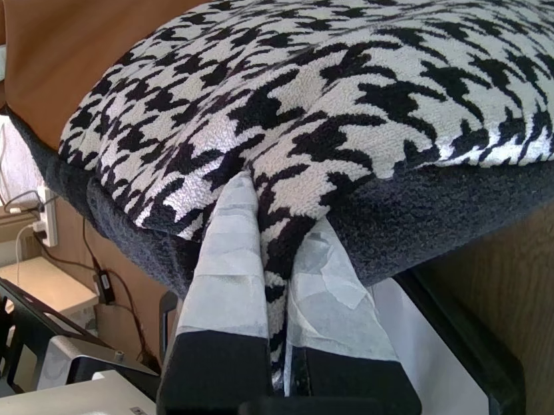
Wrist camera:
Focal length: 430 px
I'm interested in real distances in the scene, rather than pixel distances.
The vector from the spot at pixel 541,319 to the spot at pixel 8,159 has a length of 68.8 inches.
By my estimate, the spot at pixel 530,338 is 24.3 inches from the camera.
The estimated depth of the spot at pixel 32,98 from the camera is 11.1 inches.
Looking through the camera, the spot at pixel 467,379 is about 16.4 inches away.
